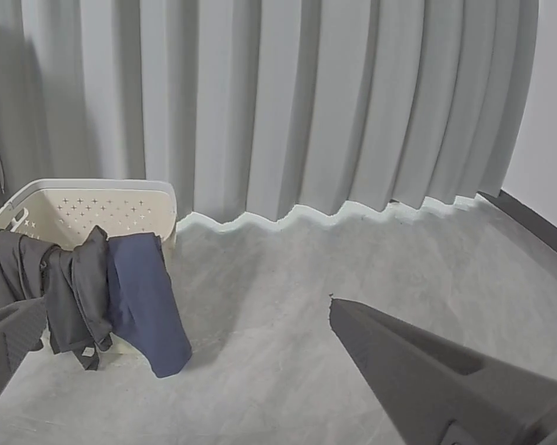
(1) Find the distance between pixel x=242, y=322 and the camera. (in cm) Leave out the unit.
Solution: 83.9
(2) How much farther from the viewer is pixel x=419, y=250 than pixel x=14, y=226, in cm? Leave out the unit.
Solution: 70.1
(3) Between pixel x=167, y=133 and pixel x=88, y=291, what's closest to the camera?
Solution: pixel x=88, y=291
